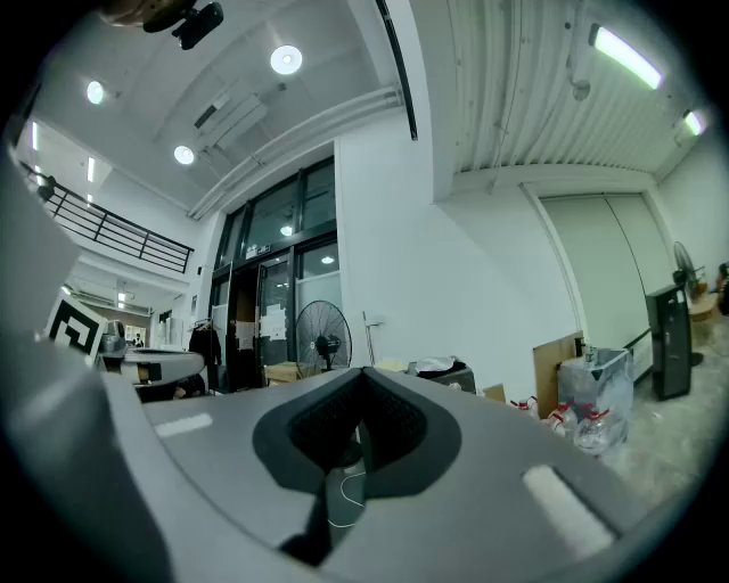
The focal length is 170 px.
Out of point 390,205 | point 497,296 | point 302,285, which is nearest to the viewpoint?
point 497,296

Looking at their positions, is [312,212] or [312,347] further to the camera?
[312,212]

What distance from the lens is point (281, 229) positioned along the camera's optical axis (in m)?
2.905

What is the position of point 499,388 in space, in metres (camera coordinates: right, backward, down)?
(1.144, -1.106, 0.877)

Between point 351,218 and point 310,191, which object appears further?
point 310,191

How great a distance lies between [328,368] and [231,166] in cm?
495.9

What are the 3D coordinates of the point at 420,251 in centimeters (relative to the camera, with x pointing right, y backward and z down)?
(55.6, -162.9, -33.8)

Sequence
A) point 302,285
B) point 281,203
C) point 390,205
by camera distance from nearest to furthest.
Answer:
1. point 390,205
2. point 302,285
3. point 281,203

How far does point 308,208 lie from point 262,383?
3.048m

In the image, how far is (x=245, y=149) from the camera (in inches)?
111.07

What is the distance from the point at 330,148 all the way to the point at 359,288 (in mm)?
2910

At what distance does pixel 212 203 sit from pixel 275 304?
12.261 feet

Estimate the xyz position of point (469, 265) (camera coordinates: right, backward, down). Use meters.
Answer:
(0.978, -1.447, -0.182)

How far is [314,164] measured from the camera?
10.019 feet

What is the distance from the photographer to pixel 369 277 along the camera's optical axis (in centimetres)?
174.5

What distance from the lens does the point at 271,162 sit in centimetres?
298.5

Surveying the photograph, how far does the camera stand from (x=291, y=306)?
2310mm

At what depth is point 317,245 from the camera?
2.538m

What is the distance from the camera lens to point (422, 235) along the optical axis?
1664 millimetres

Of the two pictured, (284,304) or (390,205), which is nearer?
(390,205)

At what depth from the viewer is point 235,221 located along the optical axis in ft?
12.149

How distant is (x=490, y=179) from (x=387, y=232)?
1.302 m

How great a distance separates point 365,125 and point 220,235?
13.929 ft
